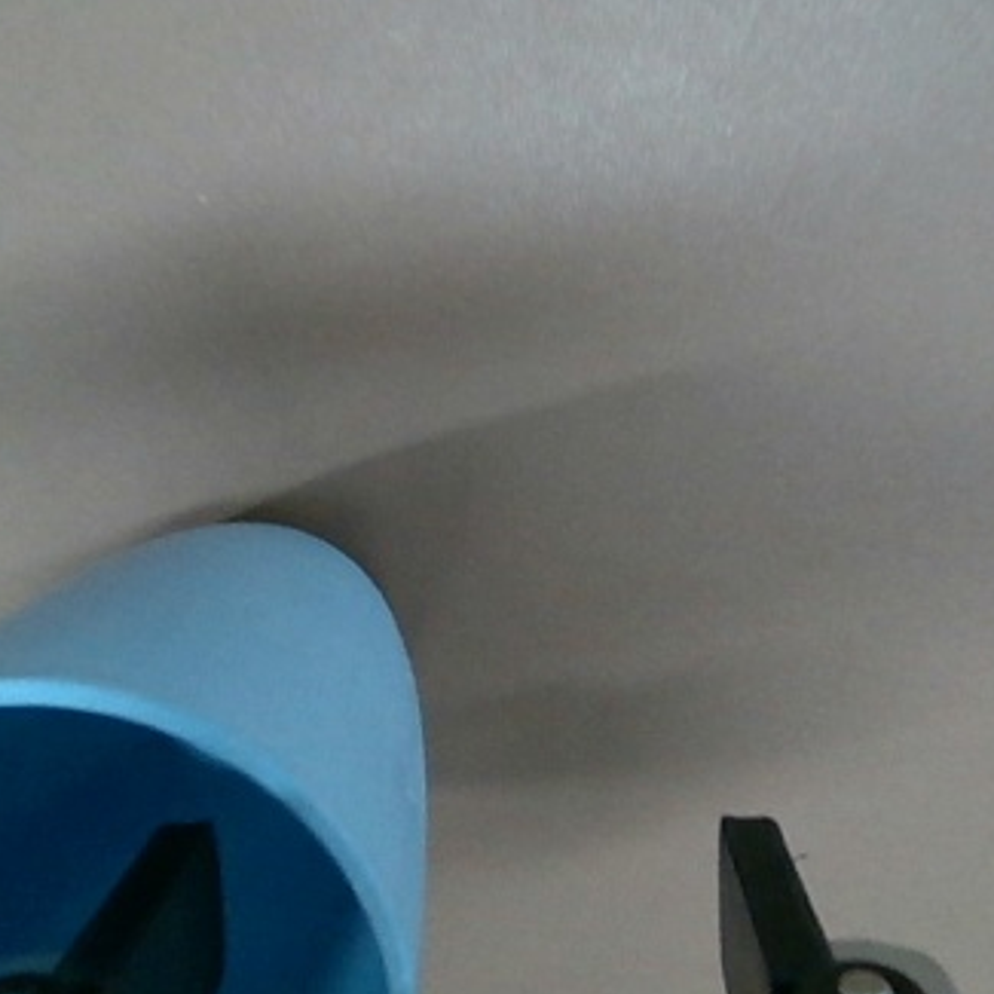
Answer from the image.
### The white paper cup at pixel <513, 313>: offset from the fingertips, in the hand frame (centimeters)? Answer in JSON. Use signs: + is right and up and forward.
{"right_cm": null, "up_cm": null, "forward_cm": null}

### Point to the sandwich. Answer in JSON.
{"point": null}

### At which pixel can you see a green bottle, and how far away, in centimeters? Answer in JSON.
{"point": null, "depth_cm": null}

